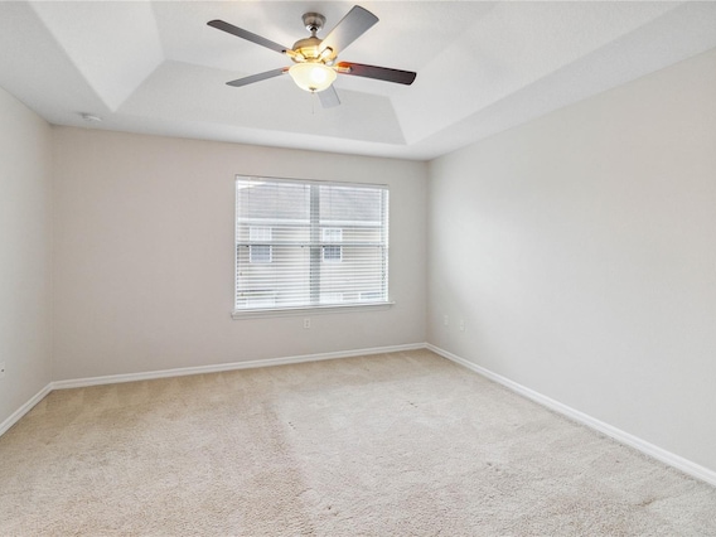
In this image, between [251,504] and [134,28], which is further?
[134,28]

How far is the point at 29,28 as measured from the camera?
2005mm

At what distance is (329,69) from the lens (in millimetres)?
2198

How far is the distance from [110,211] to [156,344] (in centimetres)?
136

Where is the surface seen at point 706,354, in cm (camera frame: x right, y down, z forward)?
(198, 49, 218)

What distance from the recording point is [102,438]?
2.62m

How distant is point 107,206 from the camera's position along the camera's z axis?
3653 mm

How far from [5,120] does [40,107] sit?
38 cm

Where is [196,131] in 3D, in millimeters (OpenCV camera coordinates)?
(-1530, -1292, 3645)

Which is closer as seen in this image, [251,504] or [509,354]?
[251,504]

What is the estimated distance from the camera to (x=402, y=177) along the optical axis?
4.79 meters

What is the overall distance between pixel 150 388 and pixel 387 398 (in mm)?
2169

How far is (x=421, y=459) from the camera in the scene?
2.37 meters

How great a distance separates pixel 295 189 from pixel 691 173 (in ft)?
11.2

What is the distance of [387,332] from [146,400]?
2656 millimetres

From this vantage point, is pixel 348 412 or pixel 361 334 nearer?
pixel 348 412

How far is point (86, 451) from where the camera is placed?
2.44 meters

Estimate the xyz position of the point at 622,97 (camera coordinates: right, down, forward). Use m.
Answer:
(1.79, -1.15, 2.60)

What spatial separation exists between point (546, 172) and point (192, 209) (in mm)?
3338

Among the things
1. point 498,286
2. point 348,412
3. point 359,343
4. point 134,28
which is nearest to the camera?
point 134,28

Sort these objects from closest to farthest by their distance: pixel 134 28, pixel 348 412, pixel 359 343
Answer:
pixel 134 28 → pixel 348 412 → pixel 359 343

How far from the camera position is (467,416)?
297cm

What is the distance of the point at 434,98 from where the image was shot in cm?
332
